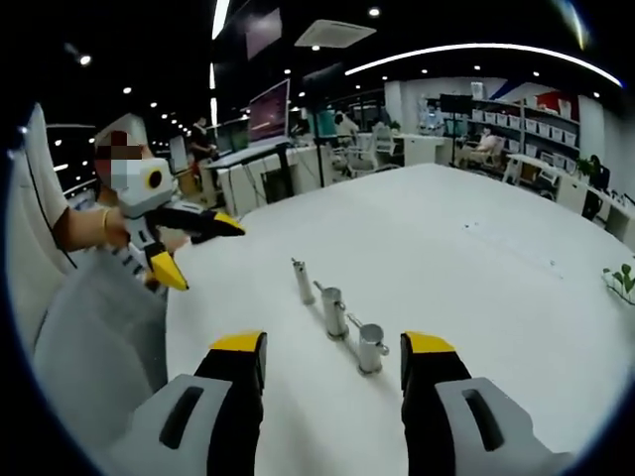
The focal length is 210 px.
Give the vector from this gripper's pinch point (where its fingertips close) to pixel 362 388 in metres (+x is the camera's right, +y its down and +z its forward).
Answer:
(0.029, 0.075, 0.036)

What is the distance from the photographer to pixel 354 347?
203mm

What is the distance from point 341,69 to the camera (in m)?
1.341

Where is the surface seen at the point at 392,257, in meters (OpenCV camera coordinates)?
(0.106, 0.024, 0.331)

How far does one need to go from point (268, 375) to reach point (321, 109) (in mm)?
2082

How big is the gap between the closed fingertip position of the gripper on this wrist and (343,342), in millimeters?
98

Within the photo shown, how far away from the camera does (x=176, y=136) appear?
13.051 ft

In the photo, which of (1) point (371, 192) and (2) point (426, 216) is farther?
(1) point (371, 192)

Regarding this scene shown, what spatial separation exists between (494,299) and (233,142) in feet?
15.662

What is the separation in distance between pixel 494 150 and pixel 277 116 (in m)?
4.294

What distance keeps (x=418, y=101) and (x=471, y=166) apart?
2.640 m

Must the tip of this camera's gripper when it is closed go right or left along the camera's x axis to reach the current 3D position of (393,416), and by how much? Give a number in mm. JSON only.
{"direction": "right", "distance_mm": 53}

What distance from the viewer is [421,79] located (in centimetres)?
399.1

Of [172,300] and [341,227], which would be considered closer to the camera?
[172,300]

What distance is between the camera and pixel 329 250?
1.225 feet

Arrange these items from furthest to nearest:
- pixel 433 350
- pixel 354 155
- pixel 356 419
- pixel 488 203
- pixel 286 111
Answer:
pixel 354 155 > pixel 286 111 > pixel 488 203 > pixel 356 419 > pixel 433 350

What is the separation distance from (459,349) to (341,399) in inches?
5.25

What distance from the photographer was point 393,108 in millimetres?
5024

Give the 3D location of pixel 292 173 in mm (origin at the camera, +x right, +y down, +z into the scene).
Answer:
(-370, -735, 2122)

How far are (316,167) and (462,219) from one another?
1915 mm

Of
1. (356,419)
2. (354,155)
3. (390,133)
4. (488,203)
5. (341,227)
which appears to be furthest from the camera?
(390,133)

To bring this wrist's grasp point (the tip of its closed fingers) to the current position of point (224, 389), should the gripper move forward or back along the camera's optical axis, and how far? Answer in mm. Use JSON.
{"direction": "back", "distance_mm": 70}

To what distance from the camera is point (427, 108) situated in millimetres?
4213

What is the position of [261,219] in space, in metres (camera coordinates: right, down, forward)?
(-0.175, -0.061, 0.539)

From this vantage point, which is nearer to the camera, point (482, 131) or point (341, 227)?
point (341, 227)

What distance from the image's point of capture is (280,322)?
24.5cm

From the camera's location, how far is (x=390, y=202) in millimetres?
535
